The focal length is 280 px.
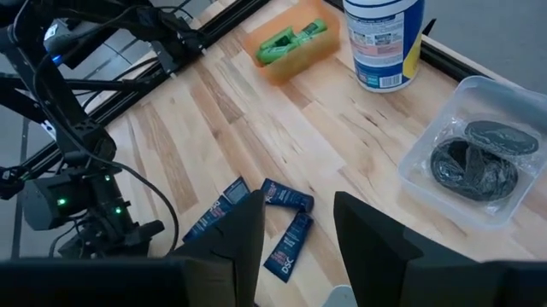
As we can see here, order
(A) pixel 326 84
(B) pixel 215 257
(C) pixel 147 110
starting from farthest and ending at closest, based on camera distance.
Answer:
(C) pixel 147 110
(A) pixel 326 84
(B) pixel 215 257

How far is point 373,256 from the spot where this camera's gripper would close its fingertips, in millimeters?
40

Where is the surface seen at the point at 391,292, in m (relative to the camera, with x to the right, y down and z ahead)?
(0.028, 0.032, 0.065)

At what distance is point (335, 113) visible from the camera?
51.6 centimetres

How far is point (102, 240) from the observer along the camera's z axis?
425 mm

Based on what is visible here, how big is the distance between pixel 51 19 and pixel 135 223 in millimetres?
345

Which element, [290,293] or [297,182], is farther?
[297,182]

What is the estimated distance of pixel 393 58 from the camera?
1.387 feet

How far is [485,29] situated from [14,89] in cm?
197.5

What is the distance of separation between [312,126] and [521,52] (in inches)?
57.77

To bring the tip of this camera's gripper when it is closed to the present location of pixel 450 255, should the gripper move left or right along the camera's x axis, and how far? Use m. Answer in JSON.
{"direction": "right", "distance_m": 0.028}

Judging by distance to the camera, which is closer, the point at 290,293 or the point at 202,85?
the point at 290,293

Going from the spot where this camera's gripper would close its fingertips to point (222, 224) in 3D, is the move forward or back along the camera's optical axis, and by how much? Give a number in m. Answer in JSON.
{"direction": "back", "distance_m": 0.034}

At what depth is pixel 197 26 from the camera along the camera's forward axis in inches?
32.64

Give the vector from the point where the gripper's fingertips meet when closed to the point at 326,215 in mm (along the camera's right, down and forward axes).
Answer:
(72, 76, 328)

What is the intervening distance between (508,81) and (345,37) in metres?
0.302

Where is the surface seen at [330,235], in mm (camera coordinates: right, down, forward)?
(86, 123, 421)

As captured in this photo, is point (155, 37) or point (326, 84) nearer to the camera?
point (326, 84)

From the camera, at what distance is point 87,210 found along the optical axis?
0.439 metres

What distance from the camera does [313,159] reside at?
490 mm

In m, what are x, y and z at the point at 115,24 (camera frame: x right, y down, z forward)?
(-0.325, -0.270, 0.566)

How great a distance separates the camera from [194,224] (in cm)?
51.7

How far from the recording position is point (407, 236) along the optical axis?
0.068 meters

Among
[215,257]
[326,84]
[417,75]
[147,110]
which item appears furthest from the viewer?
[147,110]

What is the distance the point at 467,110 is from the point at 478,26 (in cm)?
148.8

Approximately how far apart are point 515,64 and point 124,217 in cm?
174.2

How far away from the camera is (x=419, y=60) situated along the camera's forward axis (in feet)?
1.646
